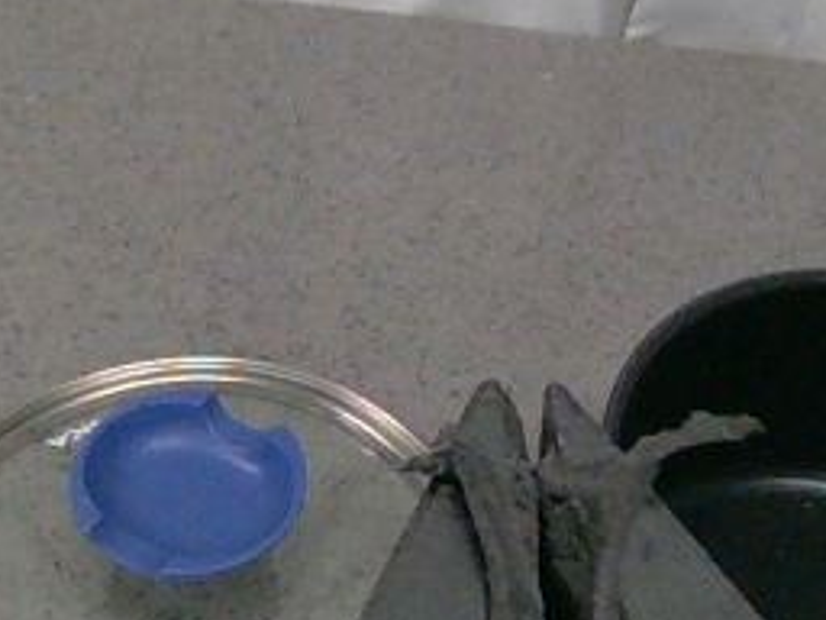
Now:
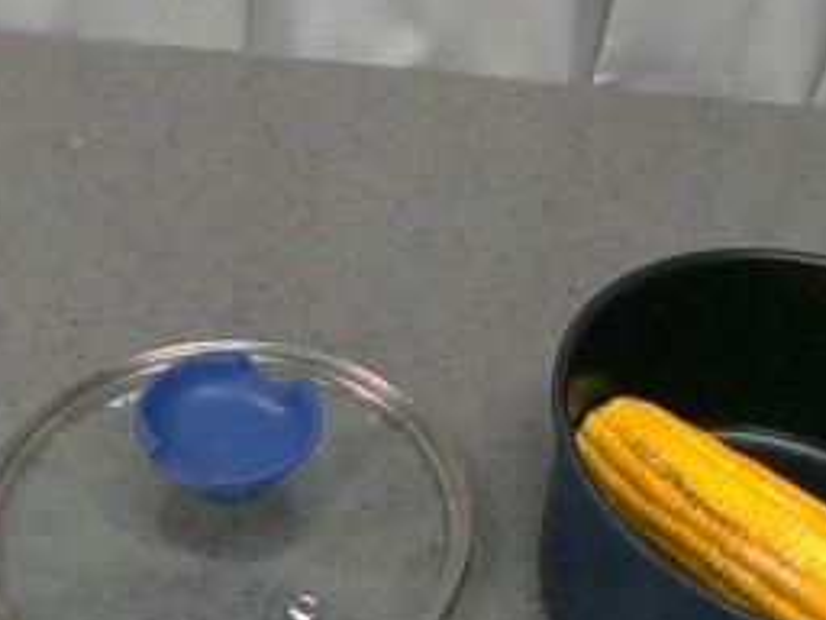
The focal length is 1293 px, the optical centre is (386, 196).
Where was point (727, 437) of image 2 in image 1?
[804, 488]
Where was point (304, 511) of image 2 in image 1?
[285, 579]
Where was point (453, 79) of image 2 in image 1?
[466, 29]
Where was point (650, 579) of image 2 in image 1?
out of view
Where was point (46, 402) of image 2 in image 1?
out of view
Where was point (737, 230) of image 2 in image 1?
[796, 218]
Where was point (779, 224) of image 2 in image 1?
out of view
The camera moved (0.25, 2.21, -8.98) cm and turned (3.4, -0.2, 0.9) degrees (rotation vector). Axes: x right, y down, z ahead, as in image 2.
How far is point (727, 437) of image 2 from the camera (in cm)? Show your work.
In image 1: (804, 488)
Lens distortion: small
Corrected for the turn = (804, 488) rotated by (-3.4, 0.2, -0.9) degrees = (821, 563)
Disparity in y = 563 - 437 = 126 px
Pixels from centre = 563 - 196 = 367 px
Depth = (focal length * move down - pixels from centre * move ahead) / disparity = (1293 * 2.21 - 367 * (-8.98)) / 126 = (2857.53 - (-3295.66)) / 126 = 6153.19 / 126 = 48.8 cm
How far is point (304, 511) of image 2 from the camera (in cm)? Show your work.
In image 1: (285, 579)
Lens distortion: small
Corrected for the turn = (285, 579) rotated by (-3.4, 0.2, -0.9) degrees = (294, 665)
Disparity in y = 665 - 511 = 154 px
Pixels from centre = 665 - 196 = 469 px
Depth = (focal length * move down - pixels from centre * move ahead) / disparity = (1293 * 2.21 - 469 * (-8.98)) / 154 = (2857.53 - (-4211.62)) / 154 = 7069.15 / 154 = 45.9 cm
